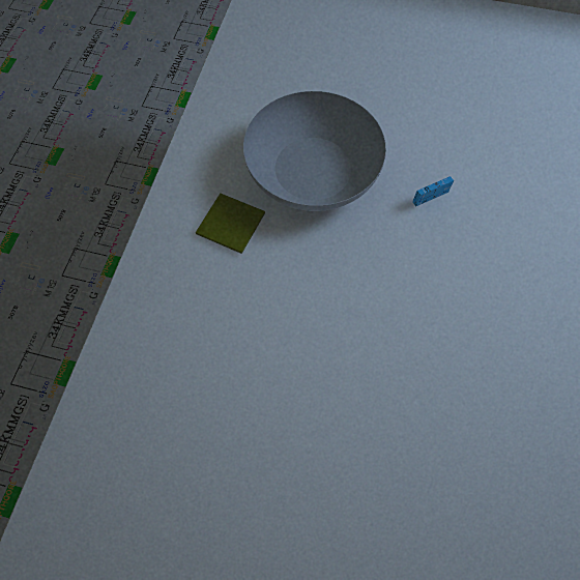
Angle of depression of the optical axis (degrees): 66
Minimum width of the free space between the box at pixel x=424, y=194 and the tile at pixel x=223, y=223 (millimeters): 268
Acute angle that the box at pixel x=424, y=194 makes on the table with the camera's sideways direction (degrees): 26
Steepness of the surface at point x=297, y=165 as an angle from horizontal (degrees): 0
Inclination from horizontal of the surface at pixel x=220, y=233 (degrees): 0
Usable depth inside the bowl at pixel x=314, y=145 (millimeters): 65
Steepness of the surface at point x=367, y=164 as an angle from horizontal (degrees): 39
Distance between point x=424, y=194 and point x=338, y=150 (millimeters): 190
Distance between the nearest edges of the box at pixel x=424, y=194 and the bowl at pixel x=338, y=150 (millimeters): 72
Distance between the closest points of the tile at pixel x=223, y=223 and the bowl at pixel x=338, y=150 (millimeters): 30
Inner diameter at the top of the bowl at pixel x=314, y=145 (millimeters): 249
